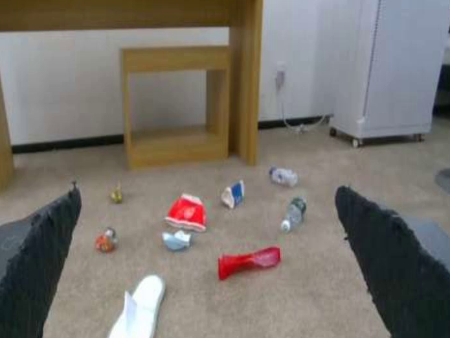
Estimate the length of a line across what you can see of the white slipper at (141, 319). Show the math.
Physical span: about 8.9 cm
Endpoints: (122, 312), (156, 325)
Span in the image = sqrt((156 - 122)^2 + (325 - 312)^2) = 36 px
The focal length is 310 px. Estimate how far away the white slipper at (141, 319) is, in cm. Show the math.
Depth = focal length * physical span / span in the image = 310 * 8.9 / 36 = 76.6 cm
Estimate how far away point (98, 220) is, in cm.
124.9
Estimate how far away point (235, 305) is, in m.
0.845
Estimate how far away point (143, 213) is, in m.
1.282
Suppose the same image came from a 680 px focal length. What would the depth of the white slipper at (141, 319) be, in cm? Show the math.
Depth = focal length * physical span / span in the image = 680 * 8.9 / 36 = 168.1 cm
